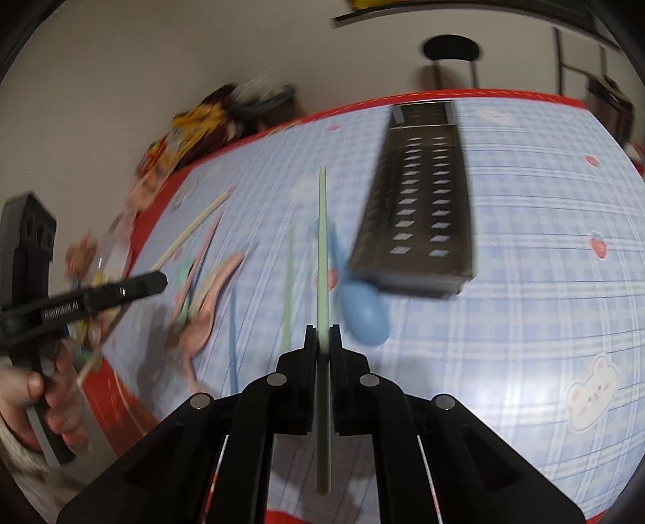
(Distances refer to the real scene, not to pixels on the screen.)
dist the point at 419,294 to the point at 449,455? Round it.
I get 0.16 m.
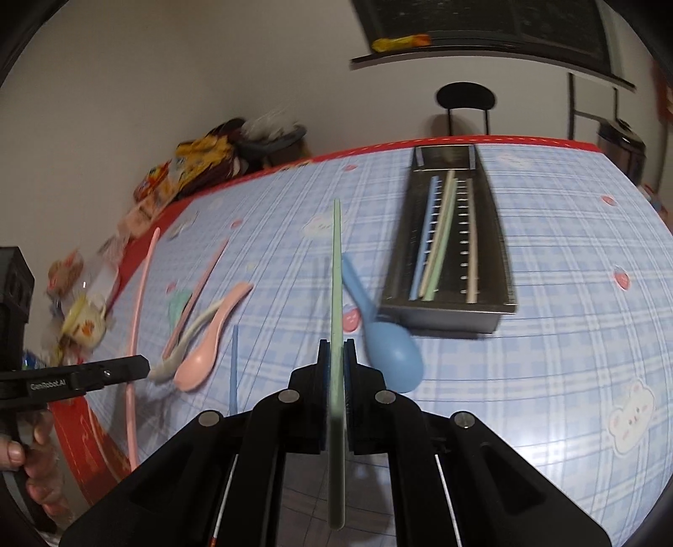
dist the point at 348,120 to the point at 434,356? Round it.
I get 1.21 m.
